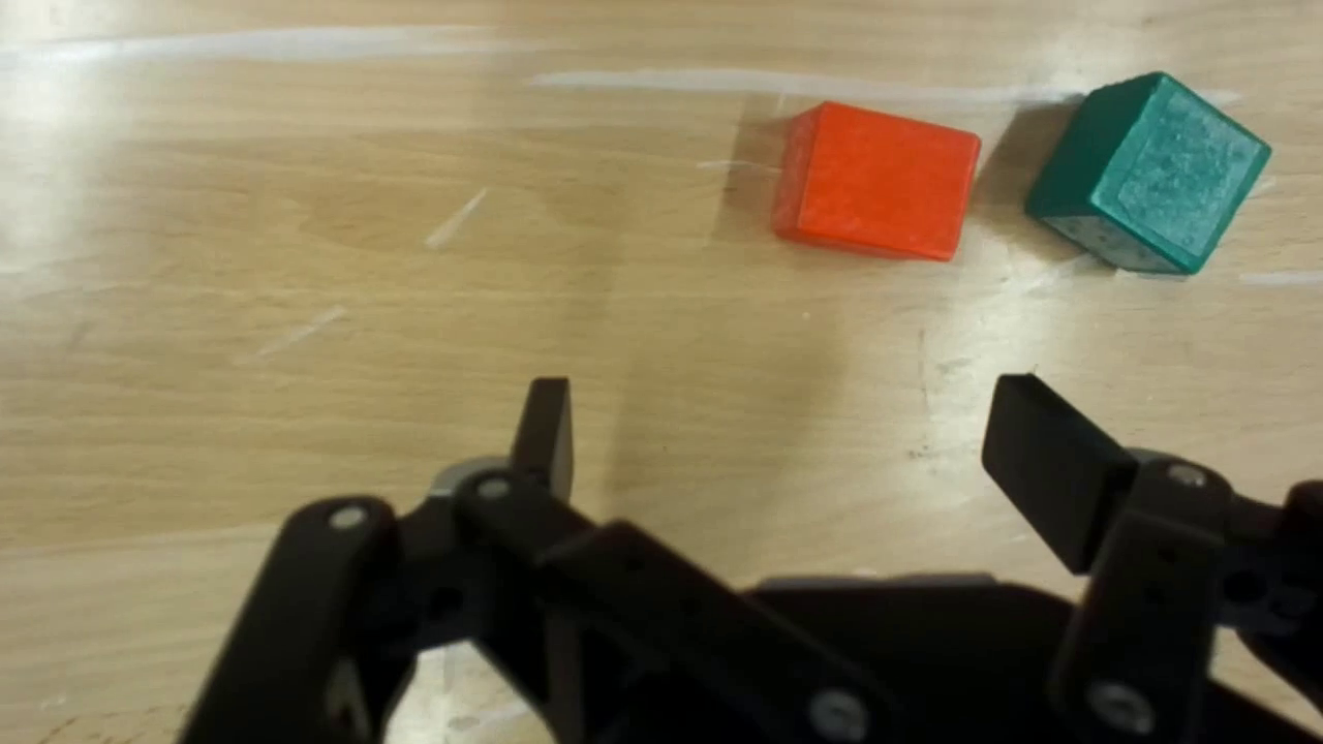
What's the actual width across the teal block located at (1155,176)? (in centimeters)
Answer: approx. 4.3 cm
